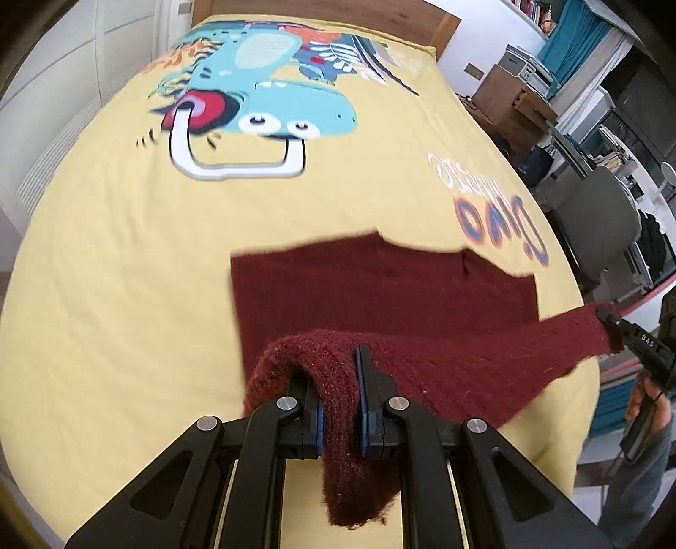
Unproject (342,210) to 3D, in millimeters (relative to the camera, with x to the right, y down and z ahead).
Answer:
(1, -104, 351)

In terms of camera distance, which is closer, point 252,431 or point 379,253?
point 252,431

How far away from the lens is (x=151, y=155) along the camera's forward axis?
29.8cm

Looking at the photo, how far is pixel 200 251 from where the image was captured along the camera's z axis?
0.872 feet

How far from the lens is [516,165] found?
148.8cm

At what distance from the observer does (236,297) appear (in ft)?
0.808

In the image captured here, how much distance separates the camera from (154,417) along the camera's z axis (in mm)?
180

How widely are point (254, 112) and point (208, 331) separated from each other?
42.9 cm

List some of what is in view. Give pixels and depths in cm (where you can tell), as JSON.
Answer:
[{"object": "grey chair", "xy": [592, 215]}, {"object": "yellow dinosaur bedspread", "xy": [126, 275], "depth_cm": 22.5}, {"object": "wooden desk", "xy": [507, 97], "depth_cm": 112.3}, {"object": "dark red knitted garment", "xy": [380, 291], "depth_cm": 30.0}]

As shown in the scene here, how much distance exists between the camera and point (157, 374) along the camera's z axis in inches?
7.86

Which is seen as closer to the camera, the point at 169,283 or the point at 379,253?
the point at 169,283

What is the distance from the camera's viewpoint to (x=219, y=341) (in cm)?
23.5

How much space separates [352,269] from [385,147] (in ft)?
1.046

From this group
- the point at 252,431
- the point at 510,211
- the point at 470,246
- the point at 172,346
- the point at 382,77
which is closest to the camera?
the point at 252,431

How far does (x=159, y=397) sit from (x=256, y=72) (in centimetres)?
78.8

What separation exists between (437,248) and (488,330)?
0.473 ft

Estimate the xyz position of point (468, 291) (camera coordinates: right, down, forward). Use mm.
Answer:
(182, 9, 343)

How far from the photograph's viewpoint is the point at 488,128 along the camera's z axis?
131.6cm
